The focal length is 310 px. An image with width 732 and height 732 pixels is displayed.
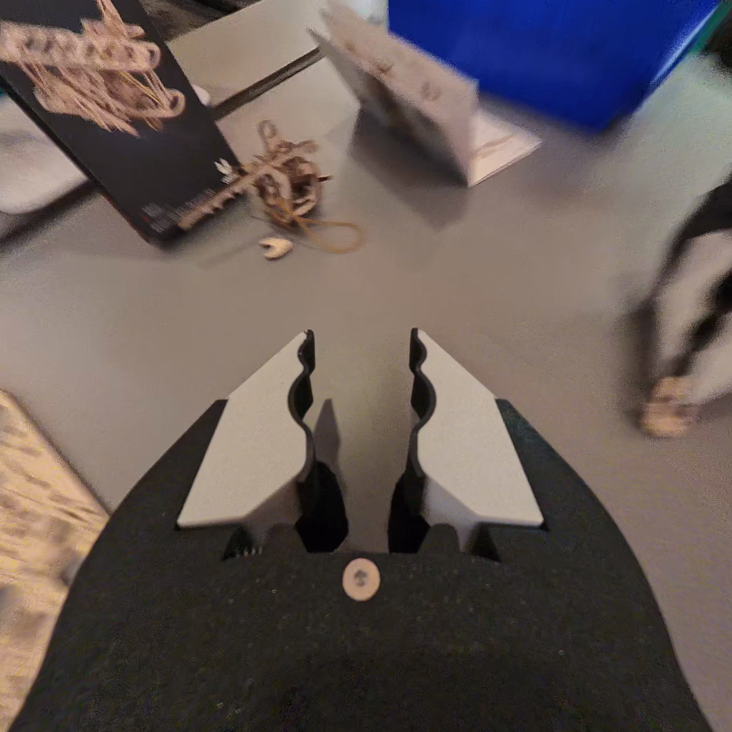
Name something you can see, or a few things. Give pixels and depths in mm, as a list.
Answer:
- folded paper sheet (419, 103): 203 mm
- wooden parts sheet (28, 495): 160 mm
- blue bin (554, 55): 283 mm
- partly built wooden model (283, 184): 219 mm
- grey table (435, 277): 228 mm

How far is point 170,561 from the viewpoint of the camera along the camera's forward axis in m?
0.055

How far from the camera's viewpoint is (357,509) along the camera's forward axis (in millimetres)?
161

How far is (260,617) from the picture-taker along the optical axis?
0.045 metres

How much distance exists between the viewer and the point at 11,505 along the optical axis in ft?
0.518

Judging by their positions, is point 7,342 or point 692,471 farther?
point 7,342

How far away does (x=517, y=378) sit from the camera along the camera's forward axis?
193 millimetres

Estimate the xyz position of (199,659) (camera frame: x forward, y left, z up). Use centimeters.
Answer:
(4.2, 2.3, -4.0)

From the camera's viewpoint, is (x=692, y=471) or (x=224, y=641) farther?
(x=692, y=471)

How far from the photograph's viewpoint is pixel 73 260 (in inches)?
9.08

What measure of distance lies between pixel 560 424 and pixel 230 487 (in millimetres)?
182

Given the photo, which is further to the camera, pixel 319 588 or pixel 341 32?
pixel 341 32

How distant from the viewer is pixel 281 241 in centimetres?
23.6

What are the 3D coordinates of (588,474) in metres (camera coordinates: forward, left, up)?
(0.168, -0.122, -0.059)

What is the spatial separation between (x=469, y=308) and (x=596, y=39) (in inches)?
10.53

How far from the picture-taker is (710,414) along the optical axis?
18.3 cm

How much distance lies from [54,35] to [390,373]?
26.6 centimetres

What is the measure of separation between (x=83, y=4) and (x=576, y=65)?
373mm
